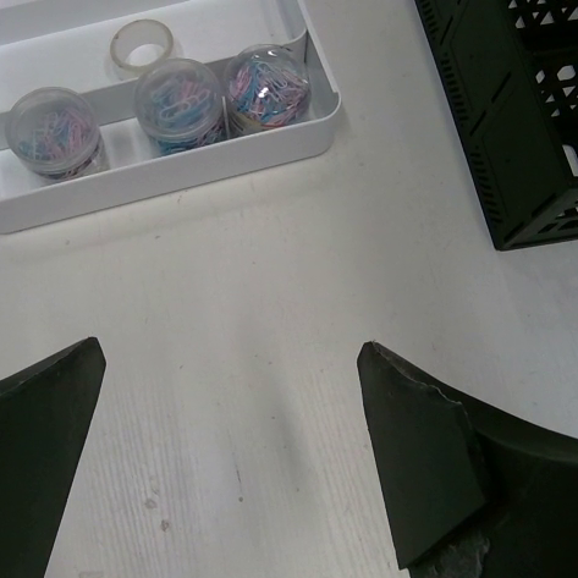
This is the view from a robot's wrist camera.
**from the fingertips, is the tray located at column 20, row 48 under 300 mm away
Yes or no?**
no

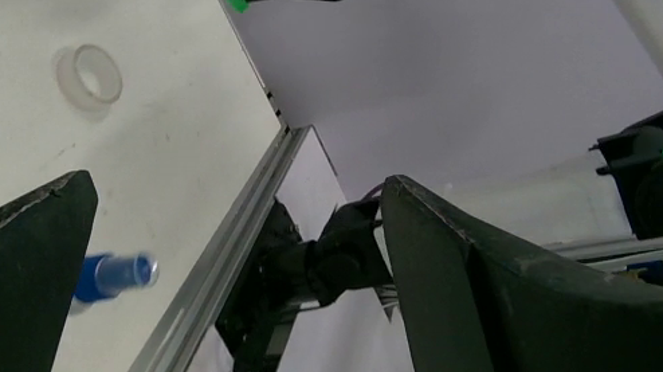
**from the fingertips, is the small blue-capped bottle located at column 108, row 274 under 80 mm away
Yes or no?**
no

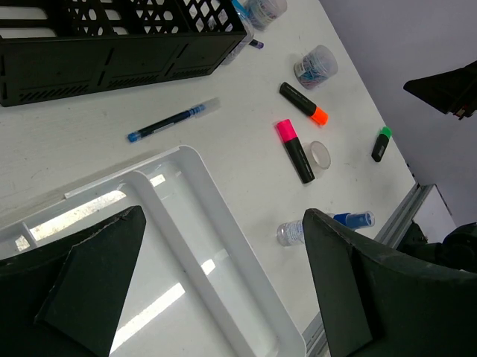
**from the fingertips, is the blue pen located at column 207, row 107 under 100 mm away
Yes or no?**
no

